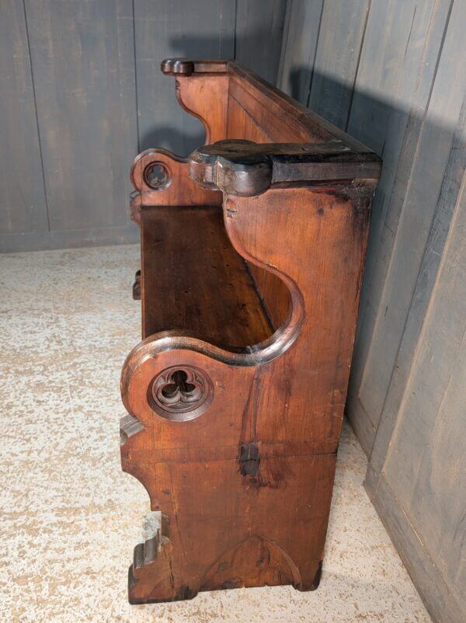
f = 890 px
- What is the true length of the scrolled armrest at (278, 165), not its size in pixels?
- 0.30 m
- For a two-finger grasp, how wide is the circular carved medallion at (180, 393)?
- 0.12 m
